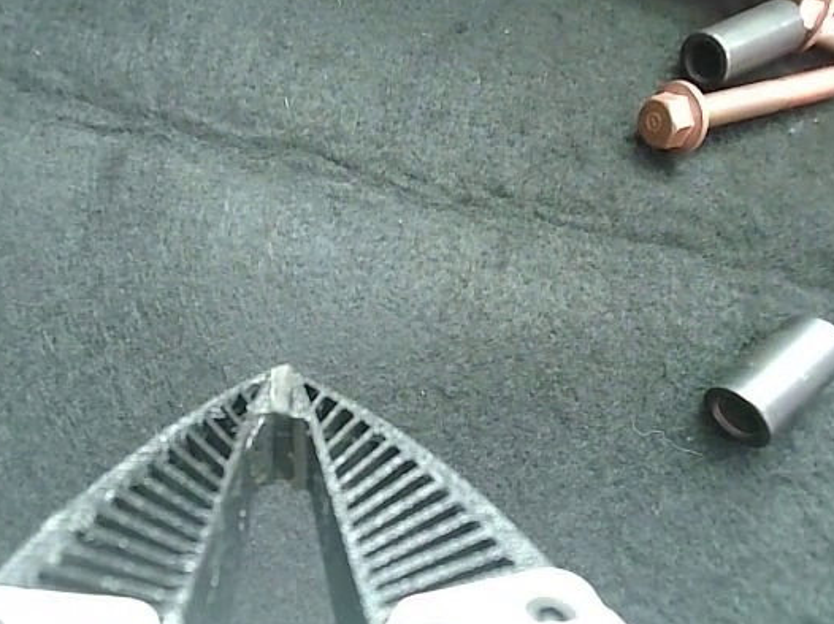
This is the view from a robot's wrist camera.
the sleeve length: 3.7 centimetres
Euclidean distance the bolt at [725, 106] to the sleeve at [776, 384]: 8.2 centimetres
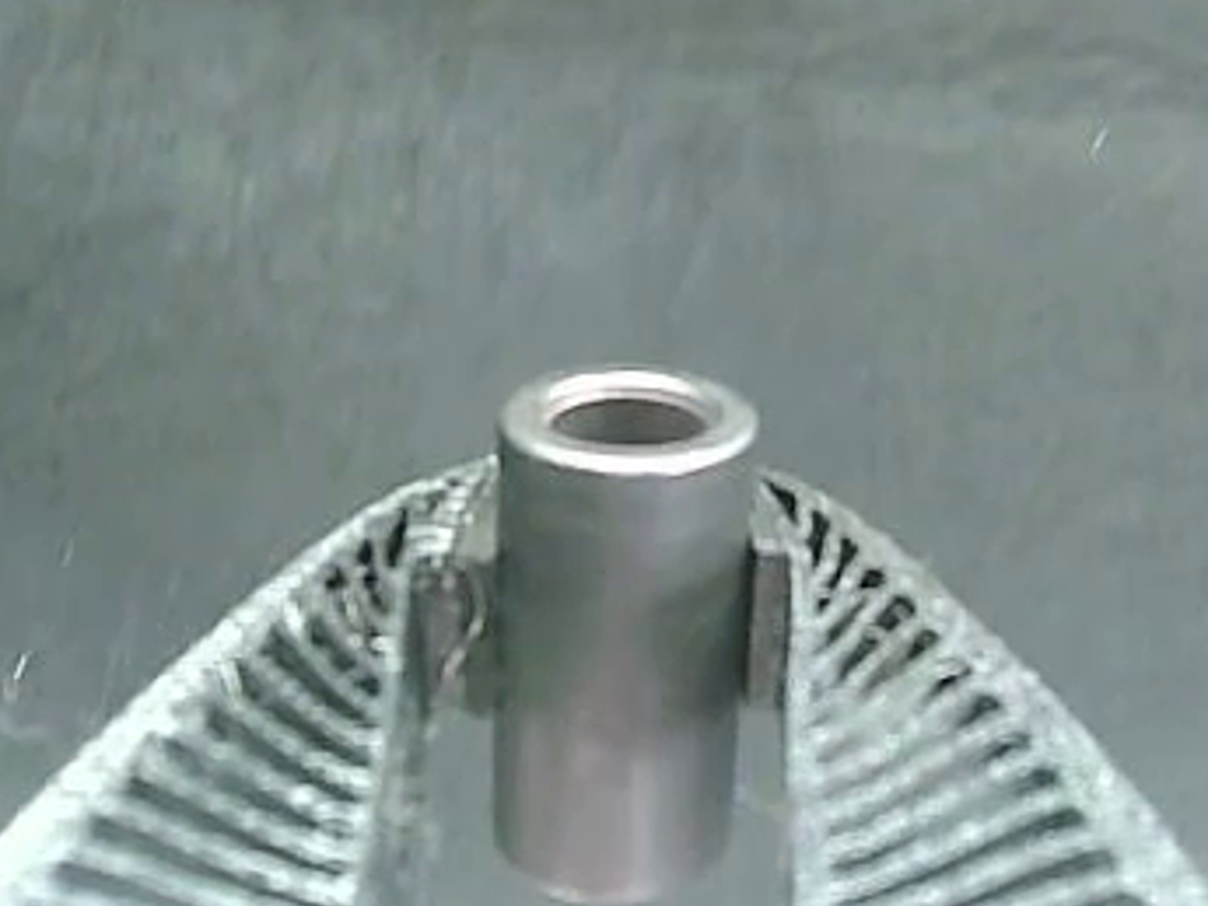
the dark metal sleeve length: 4.2 centimetres
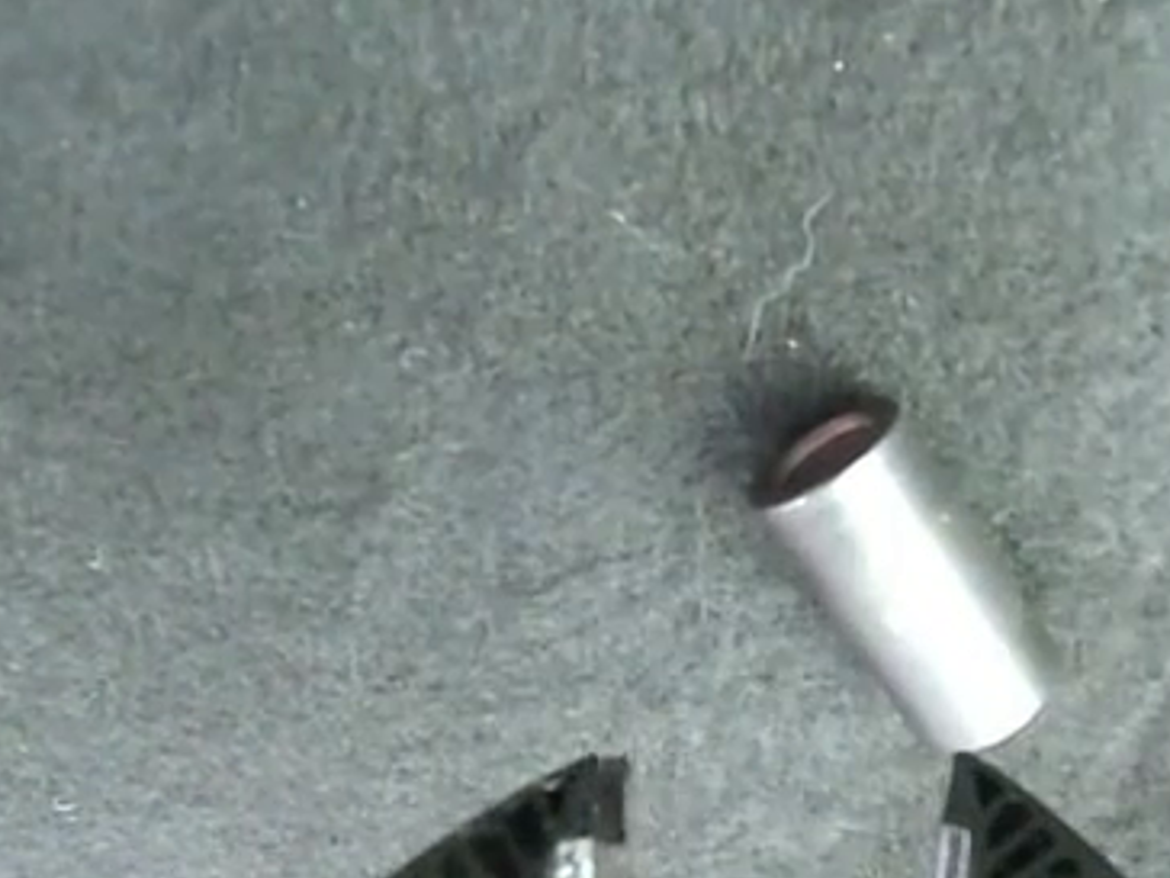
the bare sleeve length: 3.9 centimetres
